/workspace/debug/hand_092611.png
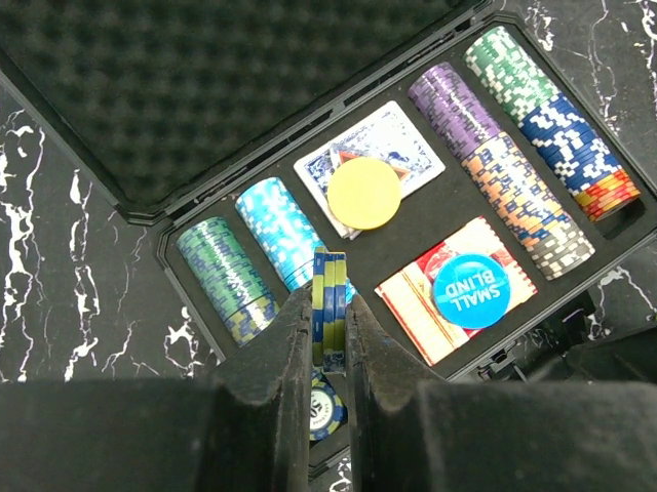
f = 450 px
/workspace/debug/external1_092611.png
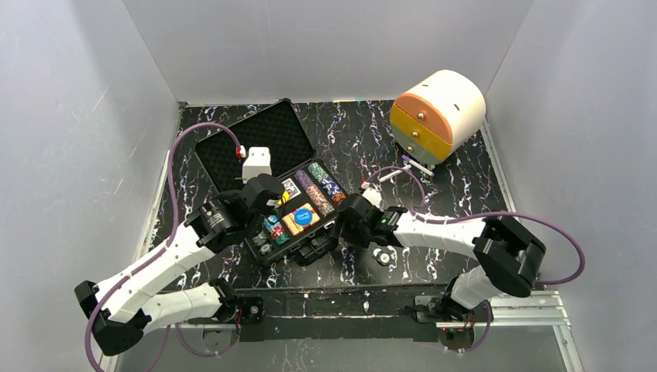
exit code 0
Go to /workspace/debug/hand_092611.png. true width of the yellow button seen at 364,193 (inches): 2.0
